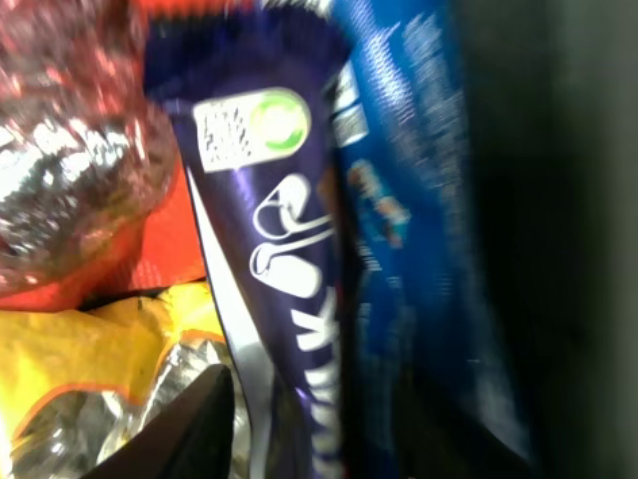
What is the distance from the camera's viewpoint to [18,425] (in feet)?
0.309

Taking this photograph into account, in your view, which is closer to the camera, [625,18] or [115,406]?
[115,406]

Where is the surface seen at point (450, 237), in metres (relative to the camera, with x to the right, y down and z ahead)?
(0.027, 0.000, 0.092)

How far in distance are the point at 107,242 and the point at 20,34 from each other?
0.049 metres

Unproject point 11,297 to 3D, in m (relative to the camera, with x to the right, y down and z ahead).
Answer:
(-0.074, 0.014, 0.102)

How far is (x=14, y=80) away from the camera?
0.090 metres

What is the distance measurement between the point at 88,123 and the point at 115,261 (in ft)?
0.117

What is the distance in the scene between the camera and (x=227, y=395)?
0.093 m

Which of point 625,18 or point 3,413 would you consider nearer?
point 3,413

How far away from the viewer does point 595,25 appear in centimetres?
16.6

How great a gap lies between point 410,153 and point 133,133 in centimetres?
6.0

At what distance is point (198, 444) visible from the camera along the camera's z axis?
0.236ft

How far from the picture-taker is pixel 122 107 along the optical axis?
0.305ft

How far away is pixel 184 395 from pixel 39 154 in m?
0.059

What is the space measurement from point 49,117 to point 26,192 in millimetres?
17

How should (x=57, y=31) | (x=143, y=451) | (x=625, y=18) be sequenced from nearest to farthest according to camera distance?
(x=143, y=451) < (x=57, y=31) < (x=625, y=18)

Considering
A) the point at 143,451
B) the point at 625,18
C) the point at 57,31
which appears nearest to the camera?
the point at 143,451

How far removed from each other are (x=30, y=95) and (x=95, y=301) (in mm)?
54

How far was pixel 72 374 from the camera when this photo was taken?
10.3cm

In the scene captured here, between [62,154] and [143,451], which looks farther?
[62,154]

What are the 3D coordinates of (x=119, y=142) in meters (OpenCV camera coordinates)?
(-0.044, -0.021, 0.094)

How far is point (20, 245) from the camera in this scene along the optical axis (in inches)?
3.76

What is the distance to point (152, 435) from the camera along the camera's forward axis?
0.064m
